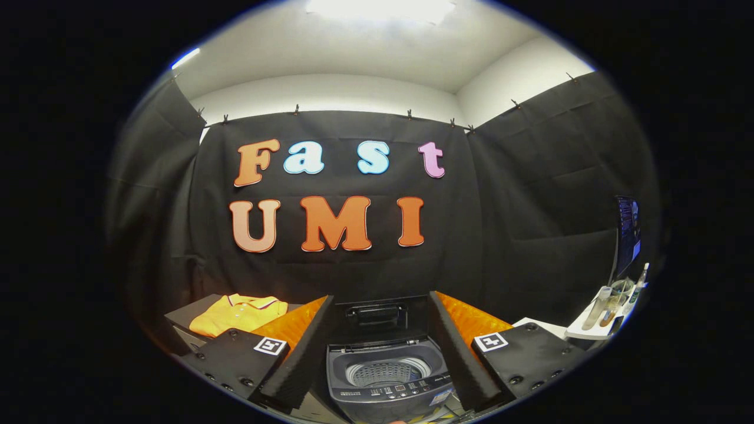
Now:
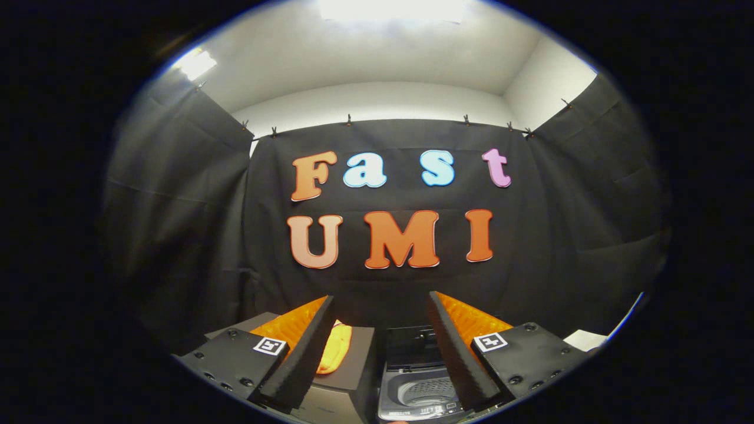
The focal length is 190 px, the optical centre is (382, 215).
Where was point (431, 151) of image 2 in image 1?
[369, 141]
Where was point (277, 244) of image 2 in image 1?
[220, 228]
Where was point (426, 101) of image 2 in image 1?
[375, 95]
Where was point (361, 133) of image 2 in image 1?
[306, 122]
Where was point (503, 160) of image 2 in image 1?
[439, 153]
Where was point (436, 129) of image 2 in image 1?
[378, 122]
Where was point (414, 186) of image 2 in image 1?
[350, 173]
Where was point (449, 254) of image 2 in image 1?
[380, 238]
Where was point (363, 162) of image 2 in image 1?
[303, 150]
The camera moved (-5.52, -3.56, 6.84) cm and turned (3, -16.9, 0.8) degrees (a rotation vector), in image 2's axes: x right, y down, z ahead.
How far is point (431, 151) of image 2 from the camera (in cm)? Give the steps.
Match in image 1: (369, 141)
Lens distortion: too large to triangulate
Depth ≈ 104.9 cm
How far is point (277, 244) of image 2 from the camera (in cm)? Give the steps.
Match in image 1: (220, 228)
Lens distortion: too large to triangulate
Depth ≈ 92.1 cm
